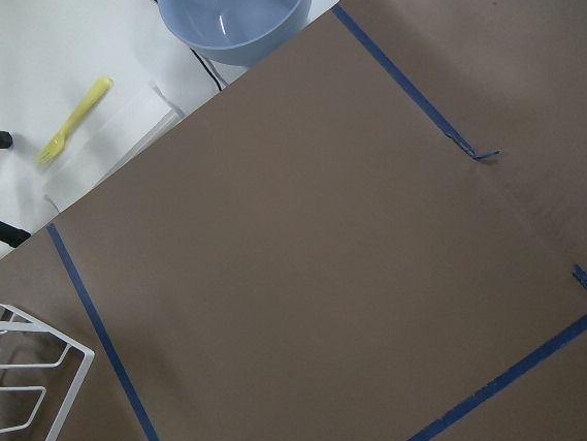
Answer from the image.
Query: From the surface at (73, 304), how far is the surface at (584, 333)? Roughly is fine.
Result: approx. 491 mm
Query: From the surface at (180, 438), how far is the surface at (386, 228)? Roughly is fine.
Result: approx. 277 mm
Query: From the surface at (397, 413), how far is the surface at (489, 202)? Roughly is fine.
Result: approx. 204 mm
Query: Estimate depth: the surface at (383, 332). Roughly is fine.
Result: approx. 427 mm
Query: For this image, determine the depth of the surface at (180, 438). Roughly is fine.
Result: approx. 449 mm
Query: how far away is the surface at (397, 413) from the camera in this shot
Roughly is fine.
Result: approx. 406 mm
Query: Estimate the distance between the camera and the surface at (584, 333). Roughly is fine.
Result: approx. 385 mm
